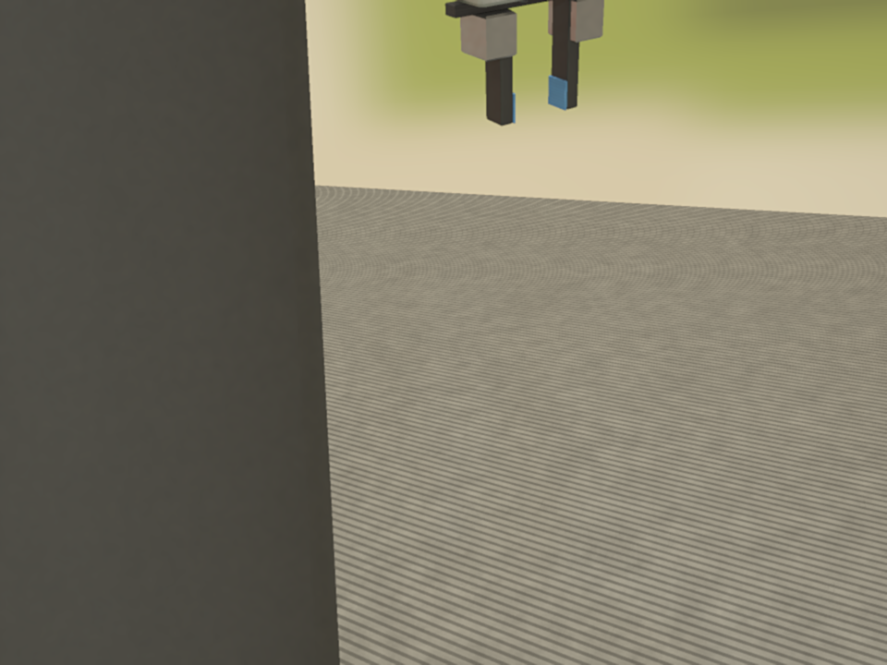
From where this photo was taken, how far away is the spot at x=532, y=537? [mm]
~1878 millimeters
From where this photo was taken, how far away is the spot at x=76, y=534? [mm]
~98 millimeters
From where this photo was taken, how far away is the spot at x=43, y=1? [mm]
~89 millimeters
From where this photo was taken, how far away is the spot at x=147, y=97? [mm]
~94 millimeters
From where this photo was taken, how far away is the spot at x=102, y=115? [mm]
~92 millimeters
